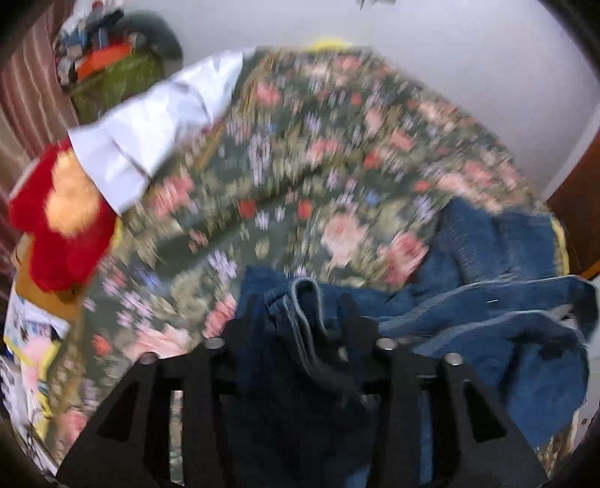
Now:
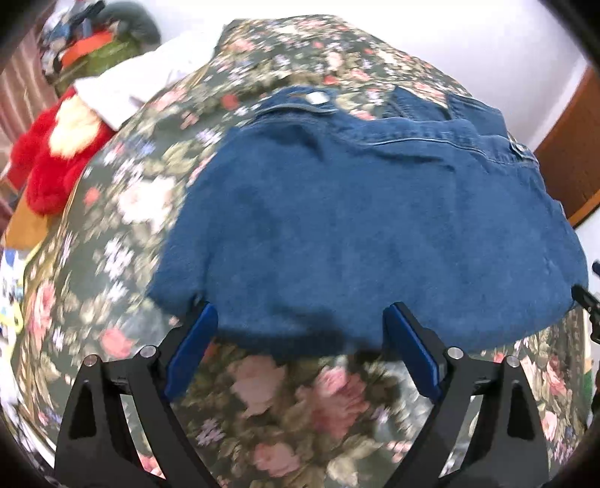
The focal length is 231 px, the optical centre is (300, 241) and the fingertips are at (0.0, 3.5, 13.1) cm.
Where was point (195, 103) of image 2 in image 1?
[204, 215]
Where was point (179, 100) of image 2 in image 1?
[185, 201]
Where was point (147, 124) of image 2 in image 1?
[147, 243]
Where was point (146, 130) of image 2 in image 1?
[146, 252]
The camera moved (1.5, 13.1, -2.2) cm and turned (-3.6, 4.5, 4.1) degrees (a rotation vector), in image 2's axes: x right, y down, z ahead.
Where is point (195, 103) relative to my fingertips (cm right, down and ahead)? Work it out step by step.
Match in image 1: (204, 215)
Lens distortion: too large to triangulate
Depth ≈ 21.1 cm
Right of the camera ≈ -12.0 cm
Down from the camera ≈ -15.9 cm
Offset = (right, down, depth) - fingertips = (-12.0, -15.9, 21.1) - (0.0, 3.5, 13.1) = (-12.0, -19.4, 8.0) cm
Between the fingers? no
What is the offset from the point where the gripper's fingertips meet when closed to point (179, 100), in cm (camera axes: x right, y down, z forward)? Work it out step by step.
Match in image 1: (185, 201)
Lens distortion: too large to triangulate
Depth ≈ 21.1 cm
Right of the camera ≈ -14.6 cm
Down from the camera ≈ -17.0 cm
Offset = (right, down, depth) - fingertips = (-14.6, -17.0, 21.1) - (0.0, 3.5, 13.1) = (-14.6, -20.5, 8.0) cm
Between the fingers? no
